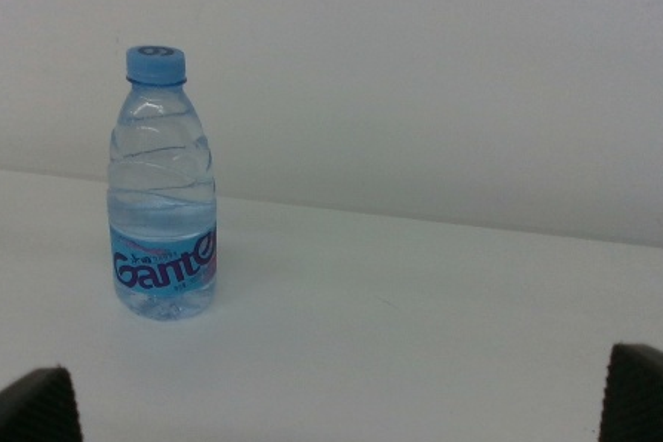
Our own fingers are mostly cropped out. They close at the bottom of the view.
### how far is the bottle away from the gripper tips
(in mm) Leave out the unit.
289

